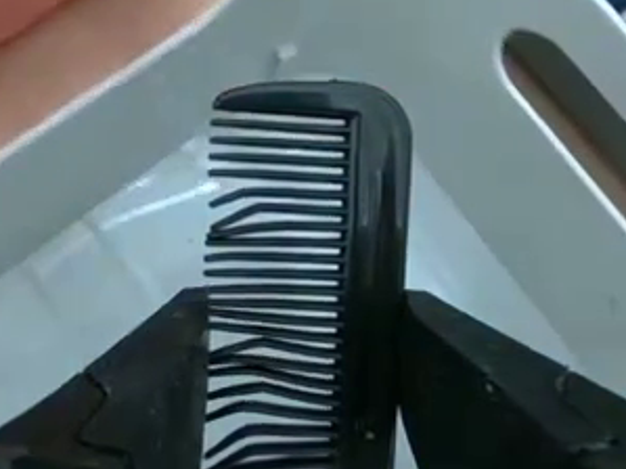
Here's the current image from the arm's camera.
From the lens, point <269, 363> is about 99 mm away.
The real-world distance between the slim black comb at <289, 216> and point <352, 222> is approximately 9 mm.
Of point <560, 227> and the slim black comb at <289, 216>, the lower depth value goes to the slim black comb at <289, 216>.
Along the camera's viewing axis, point <292, 183> is 101 mm out.
Between point <269, 363> and point <342, 300>, the distance is 14 mm.
How much farther point <614, 294> is than point <292, 155> from the camera: 64 mm.
The image puts point <352, 222> at a depth of 100 mm.
